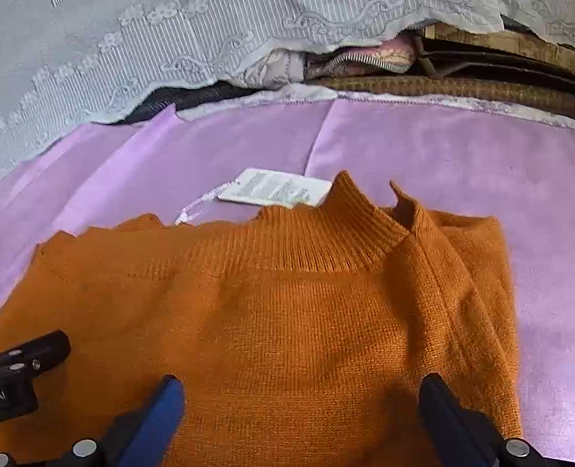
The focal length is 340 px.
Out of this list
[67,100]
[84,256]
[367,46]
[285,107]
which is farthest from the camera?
[67,100]

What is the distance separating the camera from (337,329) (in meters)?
0.13

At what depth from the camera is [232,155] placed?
32.0 cm

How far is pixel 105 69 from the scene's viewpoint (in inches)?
19.90

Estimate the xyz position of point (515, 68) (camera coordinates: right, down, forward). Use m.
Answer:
(0.325, -0.261, 0.378)

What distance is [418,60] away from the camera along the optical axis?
0.45 metres

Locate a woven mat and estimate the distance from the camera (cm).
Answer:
(467, 89), 40.6 cm

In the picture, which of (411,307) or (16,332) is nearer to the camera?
(411,307)

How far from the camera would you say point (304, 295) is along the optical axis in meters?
0.14

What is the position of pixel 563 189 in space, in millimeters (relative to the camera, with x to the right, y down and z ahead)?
(200, -43, 190)

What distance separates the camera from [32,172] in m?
0.44

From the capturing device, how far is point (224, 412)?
10.8 centimetres

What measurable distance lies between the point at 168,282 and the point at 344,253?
0.09 meters

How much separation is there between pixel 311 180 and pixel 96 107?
51.5 cm

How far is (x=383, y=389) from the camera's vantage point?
106 mm

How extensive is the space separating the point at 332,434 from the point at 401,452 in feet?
0.08

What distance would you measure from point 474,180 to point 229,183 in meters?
0.19

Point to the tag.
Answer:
[274, 186]
